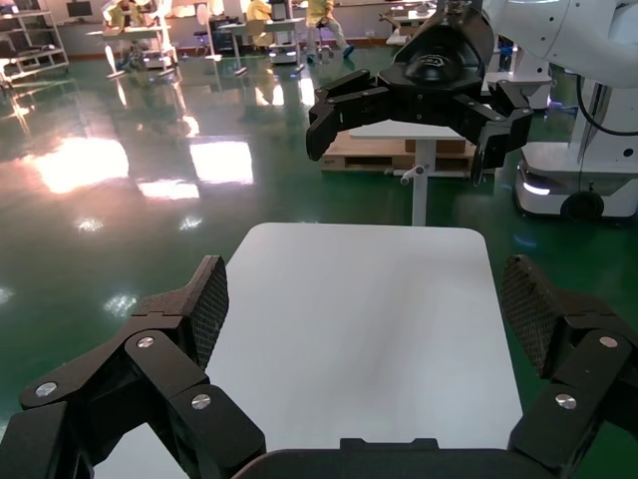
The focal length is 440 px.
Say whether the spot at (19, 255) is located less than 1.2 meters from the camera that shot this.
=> no
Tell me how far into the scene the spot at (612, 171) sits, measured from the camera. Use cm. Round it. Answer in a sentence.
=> The camera is separated from the spot at (612, 171) by 214 centimeters.
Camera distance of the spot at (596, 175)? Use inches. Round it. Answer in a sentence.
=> From the viewpoint of this photo, the spot at (596, 175) is 85 inches away.
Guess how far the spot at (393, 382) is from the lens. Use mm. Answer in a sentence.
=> The z-distance from the camera to the spot at (393, 382) is 651 millimeters.
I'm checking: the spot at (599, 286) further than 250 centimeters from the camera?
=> no
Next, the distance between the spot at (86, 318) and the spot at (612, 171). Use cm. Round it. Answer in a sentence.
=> The spot at (86, 318) and the spot at (612, 171) sit about 261 centimeters from each other.
